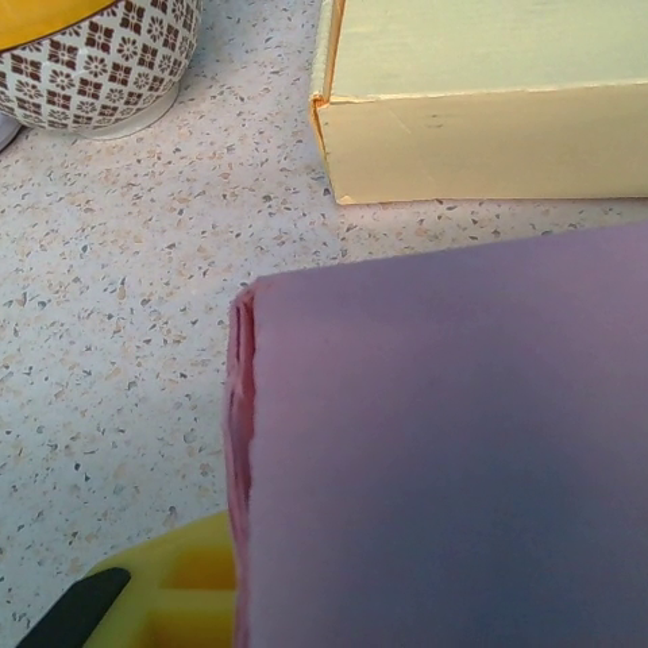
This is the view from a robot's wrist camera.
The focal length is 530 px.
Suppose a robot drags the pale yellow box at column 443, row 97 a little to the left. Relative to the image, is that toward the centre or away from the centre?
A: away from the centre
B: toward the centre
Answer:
B
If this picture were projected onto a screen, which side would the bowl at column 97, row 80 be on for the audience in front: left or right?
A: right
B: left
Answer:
B
